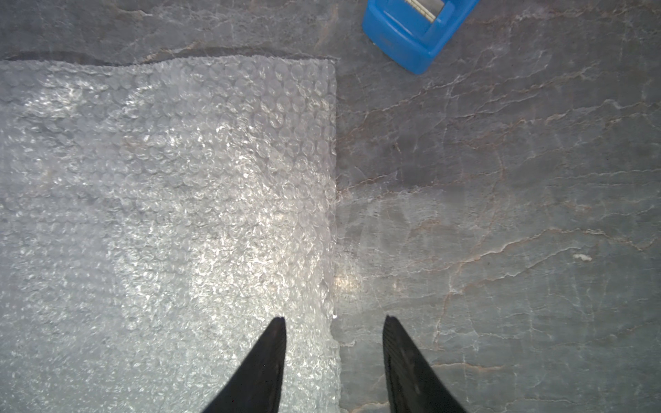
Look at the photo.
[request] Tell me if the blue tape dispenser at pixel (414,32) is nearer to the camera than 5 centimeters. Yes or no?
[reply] no
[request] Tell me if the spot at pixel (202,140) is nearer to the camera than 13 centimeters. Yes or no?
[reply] no
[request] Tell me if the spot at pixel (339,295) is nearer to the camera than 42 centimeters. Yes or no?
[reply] yes
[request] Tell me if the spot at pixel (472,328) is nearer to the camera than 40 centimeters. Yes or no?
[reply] yes
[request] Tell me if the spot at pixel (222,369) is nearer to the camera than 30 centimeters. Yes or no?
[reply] yes
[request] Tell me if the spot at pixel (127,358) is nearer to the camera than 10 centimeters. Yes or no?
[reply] no
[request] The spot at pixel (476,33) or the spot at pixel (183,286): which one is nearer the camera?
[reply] spot at pixel (476,33)
